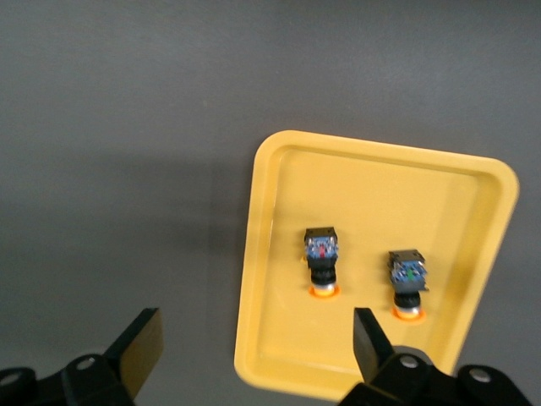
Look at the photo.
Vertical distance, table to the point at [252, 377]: 2.7 cm
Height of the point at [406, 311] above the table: 3.1 cm
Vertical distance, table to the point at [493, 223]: 2.8 cm
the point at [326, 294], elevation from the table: 2.9 cm
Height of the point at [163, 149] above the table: 0.0 cm
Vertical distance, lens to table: 36.0 cm
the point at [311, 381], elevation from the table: 1.8 cm
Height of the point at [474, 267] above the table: 2.5 cm
